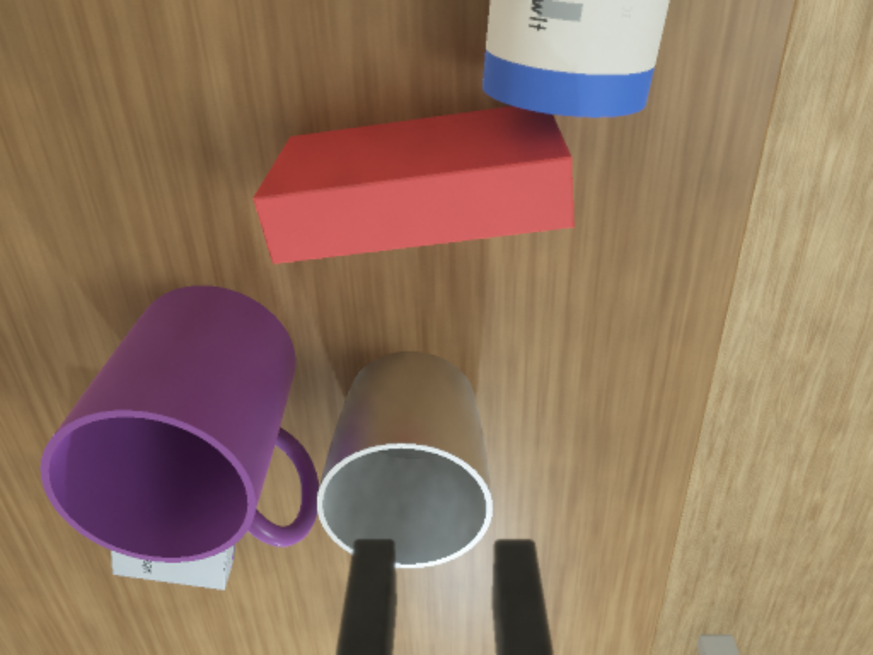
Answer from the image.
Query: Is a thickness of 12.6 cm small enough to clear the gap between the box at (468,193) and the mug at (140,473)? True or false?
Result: False.
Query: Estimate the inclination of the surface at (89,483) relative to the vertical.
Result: 0 deg.
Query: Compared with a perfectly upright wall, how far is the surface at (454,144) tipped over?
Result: 0 deg.
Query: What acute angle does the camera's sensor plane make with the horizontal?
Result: 32 deg.
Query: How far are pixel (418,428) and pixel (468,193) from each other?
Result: 11.9 cm.
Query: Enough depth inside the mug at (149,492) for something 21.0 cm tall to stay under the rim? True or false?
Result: False.
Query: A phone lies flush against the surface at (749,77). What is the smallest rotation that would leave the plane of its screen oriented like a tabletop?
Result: 0 deg.
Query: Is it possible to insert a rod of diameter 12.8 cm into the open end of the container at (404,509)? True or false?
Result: False.
